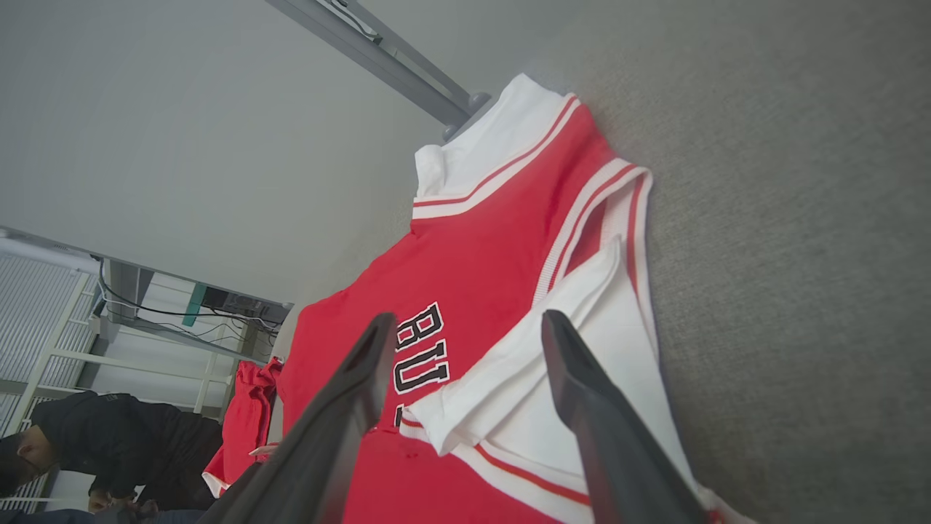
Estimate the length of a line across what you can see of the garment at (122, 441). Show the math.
Real span ≈ 29.5 cm
Edge pixels: (110, 492), (134, 397)
Span in the image = √((134 − 110)² + (492 − 397)²) = 98 px
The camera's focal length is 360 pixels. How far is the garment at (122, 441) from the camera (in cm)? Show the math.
Distance from the camera = focal length × real span ÷ span in the image = 360 × 29.5 ÷ 98 = 108.4 cm
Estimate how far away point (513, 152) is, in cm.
24.2
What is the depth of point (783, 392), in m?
0.099
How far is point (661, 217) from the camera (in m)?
0.147
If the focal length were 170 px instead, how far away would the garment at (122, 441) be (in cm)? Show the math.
Distance from the camera = focal length × real span ÷ span in the image = 170 × 29.5 ÷ 98 = 51.2 cm
